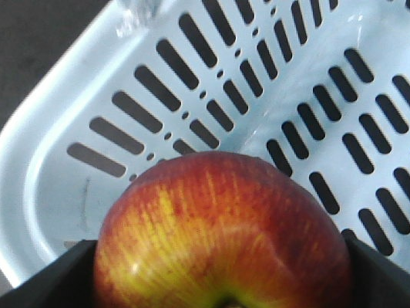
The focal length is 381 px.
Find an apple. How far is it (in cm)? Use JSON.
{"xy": [221, 262], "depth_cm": 8.7}
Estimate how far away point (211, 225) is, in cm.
8.8
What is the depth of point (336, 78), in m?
0.282
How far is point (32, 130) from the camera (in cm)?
16.1
